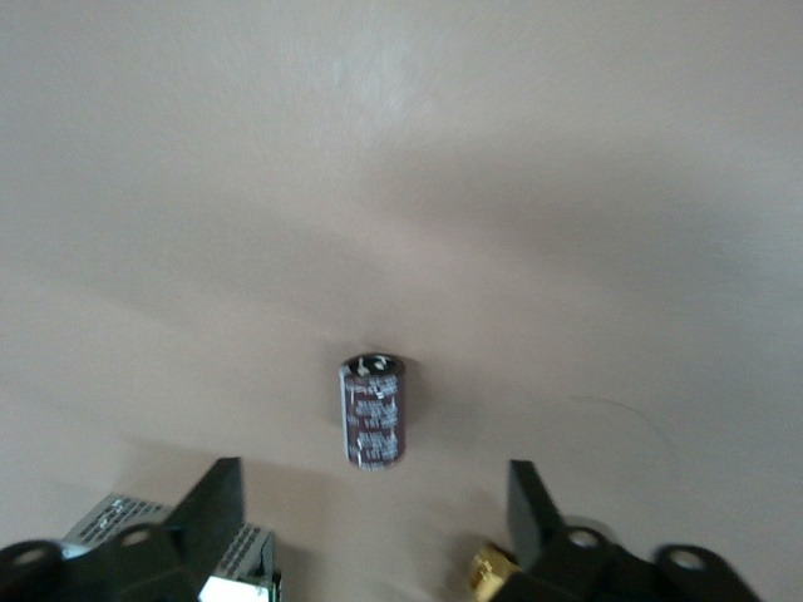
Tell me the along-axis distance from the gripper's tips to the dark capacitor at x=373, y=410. 0.057 meters
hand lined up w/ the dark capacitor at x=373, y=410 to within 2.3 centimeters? yes
